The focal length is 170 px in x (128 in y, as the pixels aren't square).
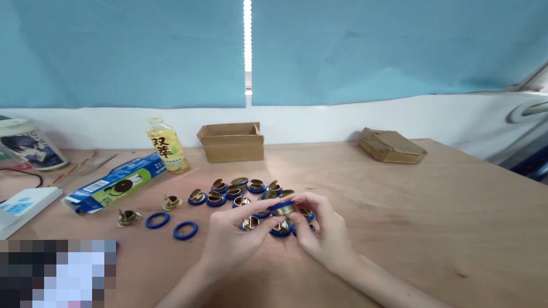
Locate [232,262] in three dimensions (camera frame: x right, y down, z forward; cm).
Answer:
(-4.7, 15.9, 18.5)

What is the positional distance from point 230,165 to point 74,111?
526mm

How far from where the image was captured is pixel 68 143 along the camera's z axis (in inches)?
21.24

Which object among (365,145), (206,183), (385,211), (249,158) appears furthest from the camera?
(365,145)

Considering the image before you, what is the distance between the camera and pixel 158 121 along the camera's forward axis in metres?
0.391

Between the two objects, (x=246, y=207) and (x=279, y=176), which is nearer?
(x=246, y=207)

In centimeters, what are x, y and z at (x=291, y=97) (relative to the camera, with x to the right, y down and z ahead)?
(5.0, -22.5, 54.0)

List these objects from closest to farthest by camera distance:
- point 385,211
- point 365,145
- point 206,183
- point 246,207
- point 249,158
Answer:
point 246,207
point 385,211
point 206,183
point 249,158
point 365,145

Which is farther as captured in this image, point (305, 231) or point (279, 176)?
point (279, 176)

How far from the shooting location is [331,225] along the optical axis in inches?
8.43

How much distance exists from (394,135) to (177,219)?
703 millimetres

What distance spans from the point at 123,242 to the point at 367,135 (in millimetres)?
718

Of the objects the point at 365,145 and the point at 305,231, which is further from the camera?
the point at 365,145

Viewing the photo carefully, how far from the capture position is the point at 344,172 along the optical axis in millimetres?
501

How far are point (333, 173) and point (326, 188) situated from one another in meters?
0.080

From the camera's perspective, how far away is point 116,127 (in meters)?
0.573

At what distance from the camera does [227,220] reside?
7.70 inches

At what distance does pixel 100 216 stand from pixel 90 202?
4.4cm

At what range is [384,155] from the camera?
1.769 ft

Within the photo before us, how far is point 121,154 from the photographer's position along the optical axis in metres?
0.570

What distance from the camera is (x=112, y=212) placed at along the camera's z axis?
1.141 ft

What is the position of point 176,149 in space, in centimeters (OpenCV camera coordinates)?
(-25.4, -1.4, 43.4)

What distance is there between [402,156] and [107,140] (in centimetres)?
97.0
